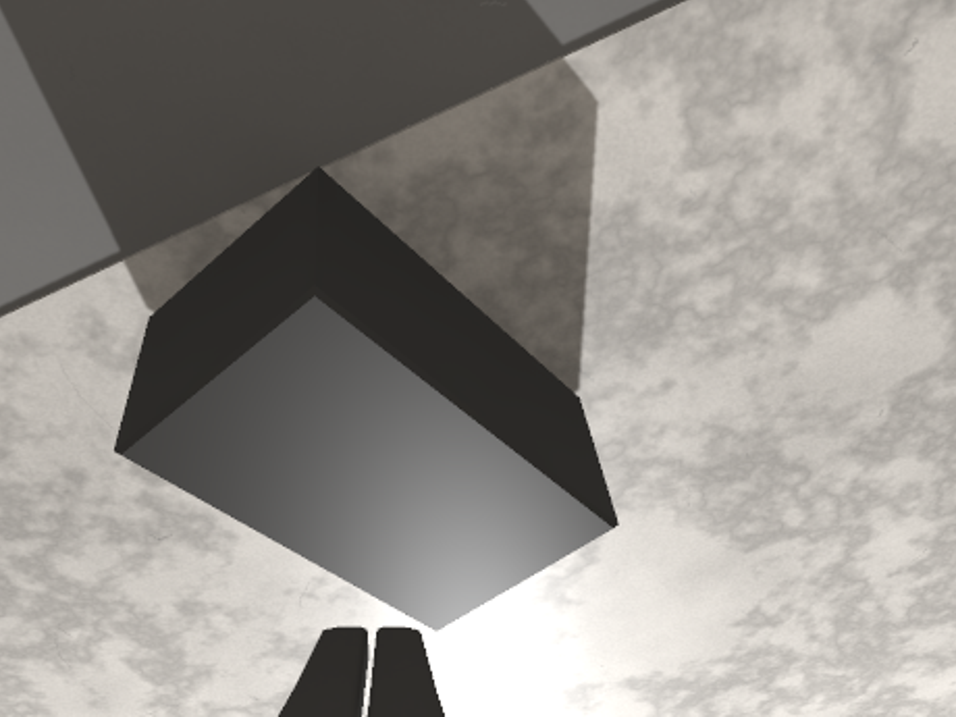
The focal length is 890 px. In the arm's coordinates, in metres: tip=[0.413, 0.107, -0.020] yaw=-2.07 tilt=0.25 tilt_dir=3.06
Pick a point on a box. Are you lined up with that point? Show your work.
Box: at (364, 414)
Spot straight below the gripper: (366, 463)
Error right in the picture: about 0.001 m
Error up in the picture: about 0.009 m
Picture right, in the arm's axes = (cos(yaw), sin(yaw)) = (cos(-2.07), sin(-2.07)) = (-0.479, -0.878)
Picture up, in the arm's axes = (-sin(yaw), cos(yaw)) = (0.878, -0.479)
Move = error right * picture right + error up * picture up = 0.001 * (-0.479, -0.878) + 0.009 * (0.878, -0.479) = (0.007, -0.005) m
Target = tip + move = (0.413, 0.107) + (0.007, -0.005) = (0.420, 0.102) m
Distance to move = sqrt(0.007^2 + (-0.005)^2) = 0.009 m
Lined up (within 0.02 m)? 0.009 < 0.02, so yes
